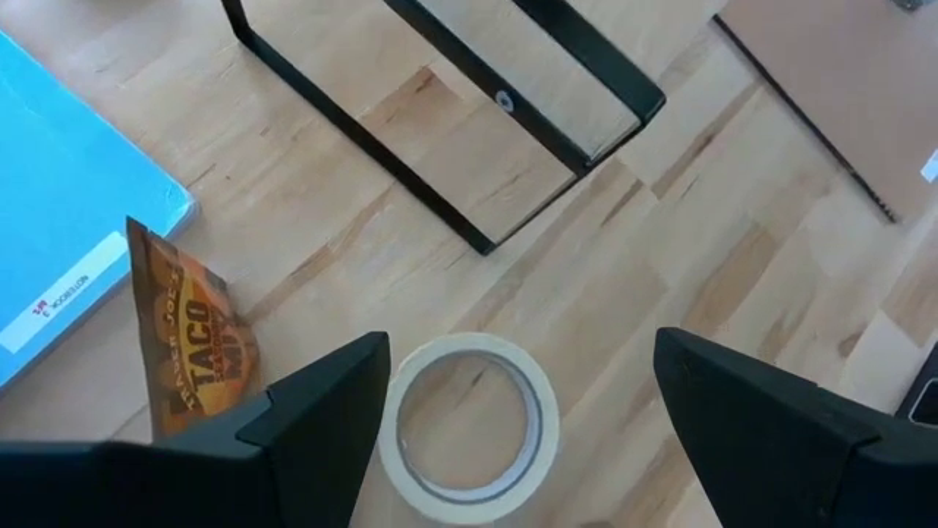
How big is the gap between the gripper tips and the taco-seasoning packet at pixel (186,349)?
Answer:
129 mm
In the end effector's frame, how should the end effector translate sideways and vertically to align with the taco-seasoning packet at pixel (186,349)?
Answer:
113 mm to the left and 31 mm down
